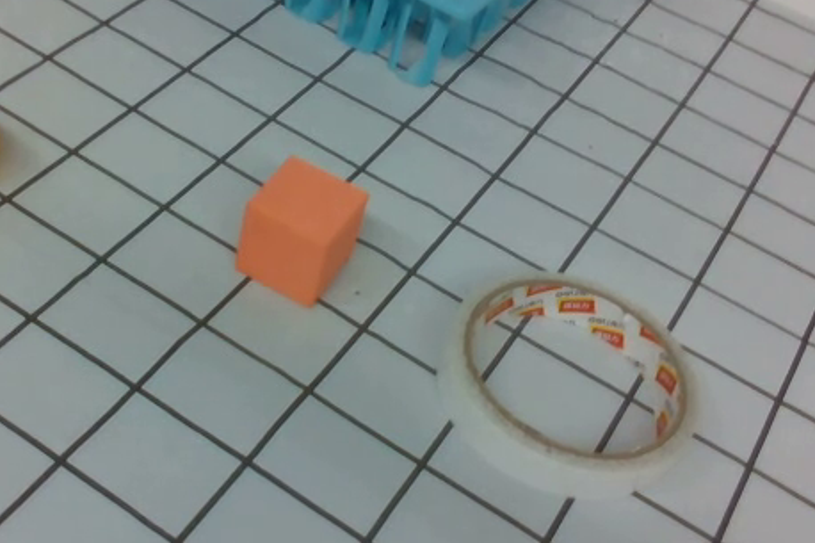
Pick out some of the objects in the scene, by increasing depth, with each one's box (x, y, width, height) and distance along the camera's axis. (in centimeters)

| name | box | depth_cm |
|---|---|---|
| white tape roll | [438, 274, 260, 224] | 38.1 |
| orange cube | [237, 157, 131, 149] | 39.8 |

